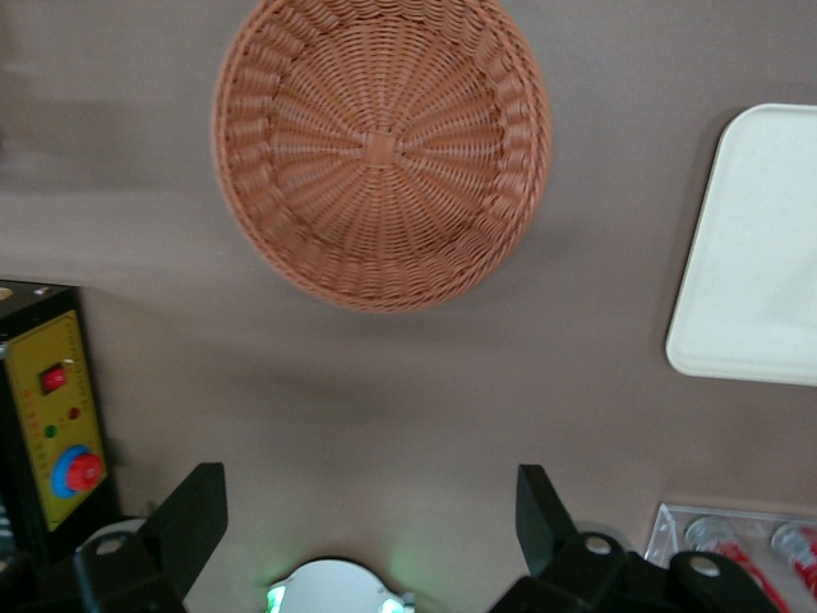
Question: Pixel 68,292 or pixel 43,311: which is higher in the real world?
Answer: pixel 43,311

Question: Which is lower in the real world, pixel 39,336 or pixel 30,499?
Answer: pixel 39,336

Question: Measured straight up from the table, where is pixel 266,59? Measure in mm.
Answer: 30 mm

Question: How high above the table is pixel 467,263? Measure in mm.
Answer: 41 mm

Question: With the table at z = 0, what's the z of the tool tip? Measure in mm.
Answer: 364 mm

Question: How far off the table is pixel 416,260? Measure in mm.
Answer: 16 mm

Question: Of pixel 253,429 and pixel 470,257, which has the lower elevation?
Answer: pixel 253,429

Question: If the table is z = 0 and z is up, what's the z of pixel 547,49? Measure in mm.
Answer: 0 mm

